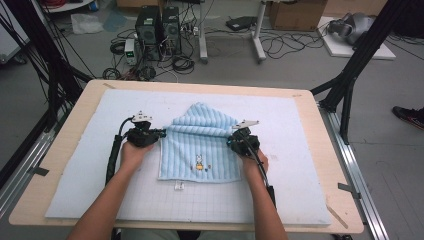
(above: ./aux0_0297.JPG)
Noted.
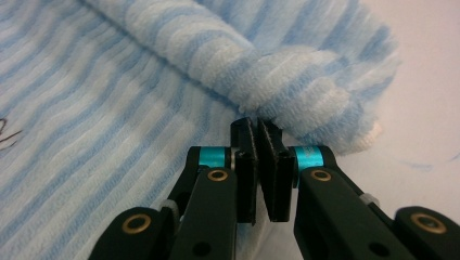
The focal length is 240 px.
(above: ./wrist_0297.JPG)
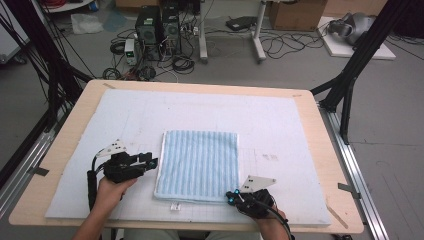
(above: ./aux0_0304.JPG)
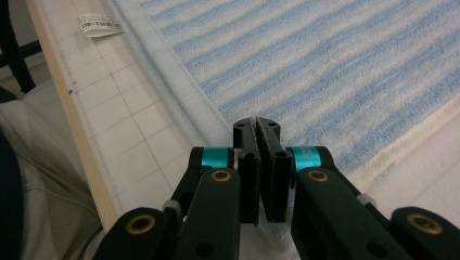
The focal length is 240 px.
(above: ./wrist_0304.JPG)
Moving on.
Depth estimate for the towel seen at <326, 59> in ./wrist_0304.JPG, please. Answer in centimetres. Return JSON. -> {"result_cm": 14.4}
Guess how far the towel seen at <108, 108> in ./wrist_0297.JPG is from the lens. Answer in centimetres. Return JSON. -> {"result_cm": 11.2}
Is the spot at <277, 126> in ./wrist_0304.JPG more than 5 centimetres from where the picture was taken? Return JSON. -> {"result": true}
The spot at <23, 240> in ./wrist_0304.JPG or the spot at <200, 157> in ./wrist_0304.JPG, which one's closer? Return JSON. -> {"result": "spot at <200, 157> in ./wrist_0304.JPG"}
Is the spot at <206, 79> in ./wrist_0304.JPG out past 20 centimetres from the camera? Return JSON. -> {"result": false}
